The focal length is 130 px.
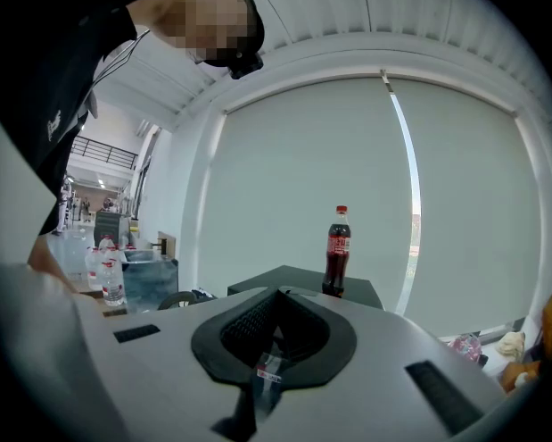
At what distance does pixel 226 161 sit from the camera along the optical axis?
1.201 m

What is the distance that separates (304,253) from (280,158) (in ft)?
2.242

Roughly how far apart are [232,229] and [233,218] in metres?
0.088

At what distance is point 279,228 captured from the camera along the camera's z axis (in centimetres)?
88.5

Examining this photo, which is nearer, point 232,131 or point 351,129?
point 351,129

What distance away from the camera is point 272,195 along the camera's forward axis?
0.935 metres

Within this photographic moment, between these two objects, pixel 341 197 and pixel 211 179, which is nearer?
pixel 341 197

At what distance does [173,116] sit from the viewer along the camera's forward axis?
5.346 ft

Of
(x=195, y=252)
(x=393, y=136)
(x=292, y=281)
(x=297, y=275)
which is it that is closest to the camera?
(x=292, y=281)

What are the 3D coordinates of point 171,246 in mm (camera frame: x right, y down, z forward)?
(-1040, 256, 1148)

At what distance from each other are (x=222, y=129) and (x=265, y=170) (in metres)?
0.931

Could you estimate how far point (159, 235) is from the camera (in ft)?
4.393

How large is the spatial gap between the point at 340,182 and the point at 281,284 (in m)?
0.658

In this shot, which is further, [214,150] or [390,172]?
[214,150]

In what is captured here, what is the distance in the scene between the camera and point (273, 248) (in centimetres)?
89.2

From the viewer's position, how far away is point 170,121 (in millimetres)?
1633

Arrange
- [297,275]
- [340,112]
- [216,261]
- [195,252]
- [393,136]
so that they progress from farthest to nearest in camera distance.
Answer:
[195,252] > [216,261] > [340,112] > [393,136] > [297,275]

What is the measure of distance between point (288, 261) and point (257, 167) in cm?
74.1

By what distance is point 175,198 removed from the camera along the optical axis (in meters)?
1.254

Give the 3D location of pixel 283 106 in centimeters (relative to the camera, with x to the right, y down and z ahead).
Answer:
(5.7, -100.8, 98.1)

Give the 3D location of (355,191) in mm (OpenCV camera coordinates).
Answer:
(453, -169, 694)

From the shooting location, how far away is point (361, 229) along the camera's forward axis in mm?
664

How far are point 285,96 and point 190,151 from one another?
1.115 meters
